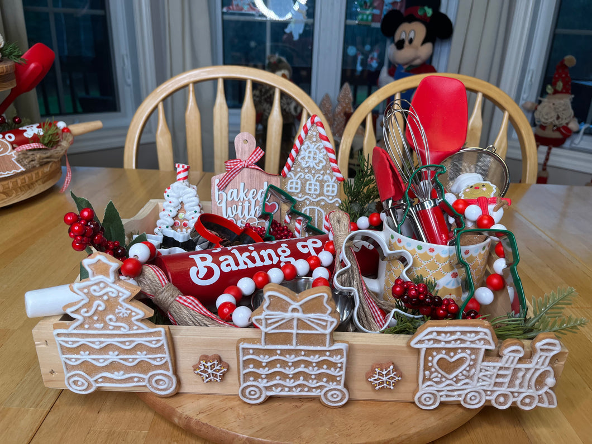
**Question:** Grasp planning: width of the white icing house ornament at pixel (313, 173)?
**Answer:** 6.5cm.

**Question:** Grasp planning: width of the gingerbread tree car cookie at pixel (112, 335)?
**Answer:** 8.0cm.

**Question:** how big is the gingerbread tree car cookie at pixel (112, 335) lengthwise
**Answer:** 12.1cm.

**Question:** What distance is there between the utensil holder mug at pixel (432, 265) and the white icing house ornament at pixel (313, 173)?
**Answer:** 19.9cm.

